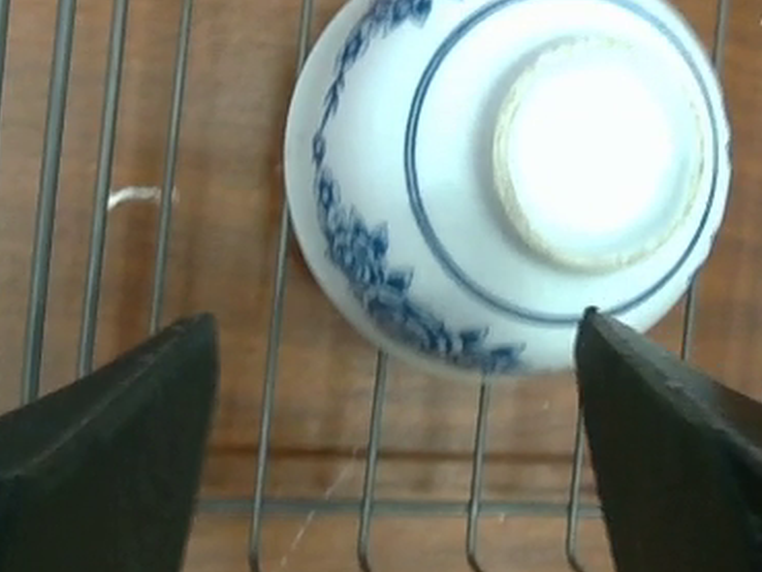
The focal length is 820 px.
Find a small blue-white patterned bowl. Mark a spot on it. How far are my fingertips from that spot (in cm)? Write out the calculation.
Where the fingertips would meet: at (394, 329), depth: about 14.9 cm
Small blue-white patterned bowl: at (511, 157), depth: about 16.3 cm
Ahead = object depth - fingertip depth = 16.3 - 14.9 = 1.4 cm
Right of the fingertips: about 2.3 cm
Down from the fingertips: about -3.3 cm
Straight-line distance = sqrt(ahead^2 + right^2 + down^2) = sqrt(1.4^2 + 2.3^2 + (-3.3)^2) = 4.3 cm
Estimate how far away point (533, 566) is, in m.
0.258
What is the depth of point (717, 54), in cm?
26.3
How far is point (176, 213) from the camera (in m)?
0.228
